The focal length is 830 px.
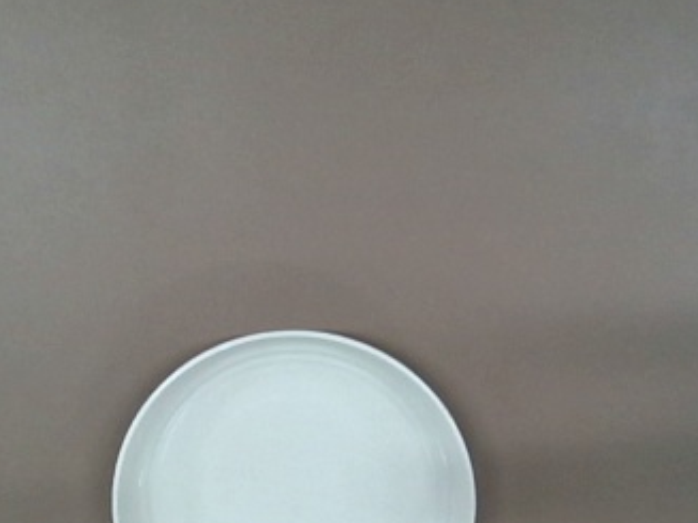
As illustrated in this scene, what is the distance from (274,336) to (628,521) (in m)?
0.23

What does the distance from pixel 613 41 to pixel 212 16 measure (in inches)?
8.26

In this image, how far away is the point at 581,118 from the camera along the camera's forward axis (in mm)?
449

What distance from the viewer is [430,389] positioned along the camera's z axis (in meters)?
0.46

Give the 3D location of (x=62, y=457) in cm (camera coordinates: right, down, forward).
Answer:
(-16.2, 11.1, 45.8)

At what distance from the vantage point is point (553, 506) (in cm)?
46.2

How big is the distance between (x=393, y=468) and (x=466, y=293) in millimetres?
105

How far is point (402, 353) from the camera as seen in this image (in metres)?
0.46

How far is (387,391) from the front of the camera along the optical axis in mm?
448

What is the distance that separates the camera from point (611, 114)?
450 mm

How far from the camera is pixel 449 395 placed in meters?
0.46

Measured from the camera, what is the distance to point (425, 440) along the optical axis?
448mm

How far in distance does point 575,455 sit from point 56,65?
0.35m

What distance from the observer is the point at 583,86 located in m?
0.45

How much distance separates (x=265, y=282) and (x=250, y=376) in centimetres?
5.2

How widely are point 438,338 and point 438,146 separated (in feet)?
0.34

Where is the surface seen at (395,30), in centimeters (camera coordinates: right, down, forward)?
(2.4, -11.9, 44.5)

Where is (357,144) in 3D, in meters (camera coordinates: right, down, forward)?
(0.004, -0.061, 0.448)
